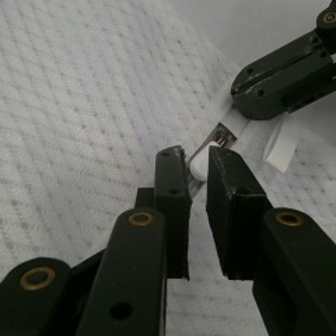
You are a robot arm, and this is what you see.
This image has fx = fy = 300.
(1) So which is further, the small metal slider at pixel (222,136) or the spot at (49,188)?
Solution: the small metal slider at pixel (222,136)
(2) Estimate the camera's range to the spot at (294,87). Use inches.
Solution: around 5.0 in
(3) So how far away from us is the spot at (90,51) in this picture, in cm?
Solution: around 13.0 cm
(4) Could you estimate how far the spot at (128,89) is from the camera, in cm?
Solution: around 13.1 cm
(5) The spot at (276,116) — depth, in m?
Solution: around 0.153 m
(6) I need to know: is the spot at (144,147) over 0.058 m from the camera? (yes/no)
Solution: yes
